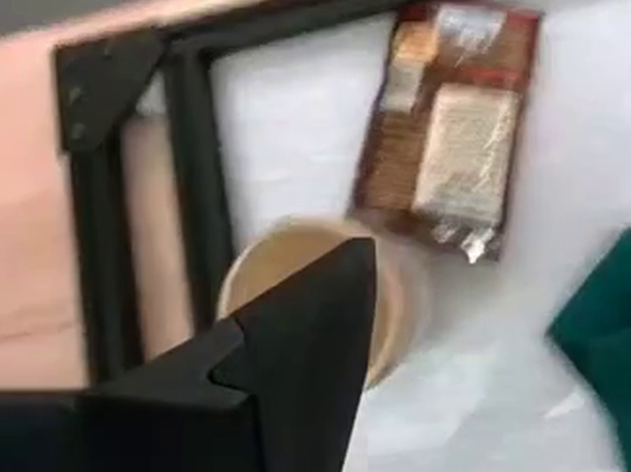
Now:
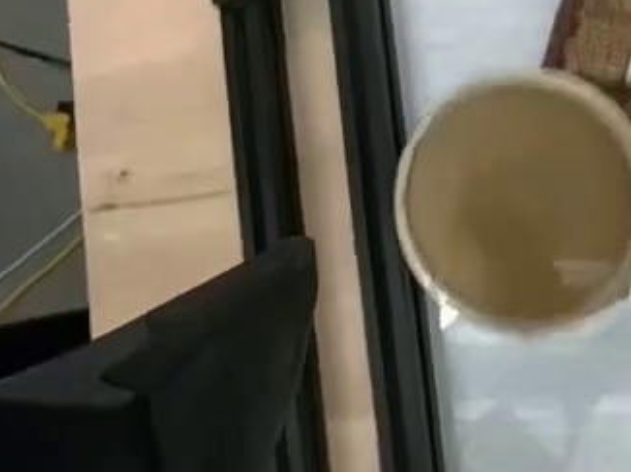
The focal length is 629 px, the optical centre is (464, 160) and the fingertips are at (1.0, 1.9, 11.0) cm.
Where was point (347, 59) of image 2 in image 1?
[185, 196]
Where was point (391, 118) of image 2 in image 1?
[226, 247]
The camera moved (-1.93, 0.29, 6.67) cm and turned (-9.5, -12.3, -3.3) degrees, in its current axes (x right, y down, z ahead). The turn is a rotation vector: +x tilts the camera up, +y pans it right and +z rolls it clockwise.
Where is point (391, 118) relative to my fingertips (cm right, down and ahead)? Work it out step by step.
Same point in image 1: (226, 247)
Lens distortion: small, but the shift is too small to rely on once the turn is undone
Depth by eye ~ 26.6 cm
Right of the camera = (x - centre x) * depth / focal length = (391 - 464) * 26.6 / 629 = -3.1 cm
Down from the camera = (y - centre y) * depth / focal length = (118 - 160) * 26.6 / 629 = -1.8 cm
Offset = (right, down, depth) - fingertips = (-3.1, -1.8, 26.6) - (1.0, 1.9, 11.0) = (-4.1, -3.7, 15.6) cm
Between the fingers? no
